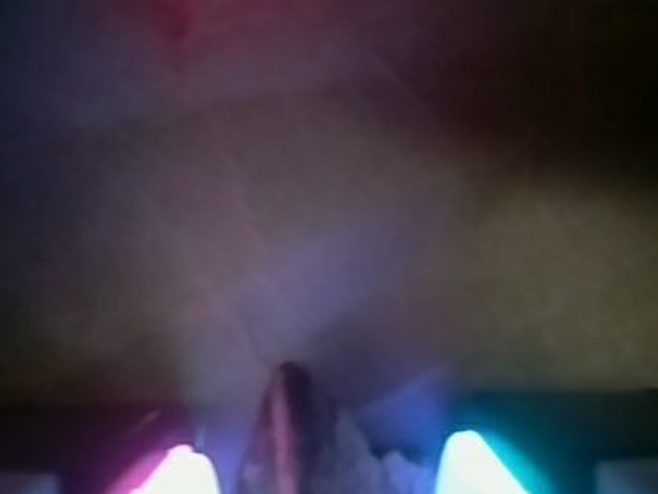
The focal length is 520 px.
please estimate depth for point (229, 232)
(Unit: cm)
8.2 cm
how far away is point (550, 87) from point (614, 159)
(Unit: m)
0.016 m
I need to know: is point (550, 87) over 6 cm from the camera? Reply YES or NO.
YES
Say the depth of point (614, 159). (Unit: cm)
8.6 cm
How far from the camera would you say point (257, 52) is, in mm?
82 mm
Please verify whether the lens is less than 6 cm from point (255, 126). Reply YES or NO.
NO
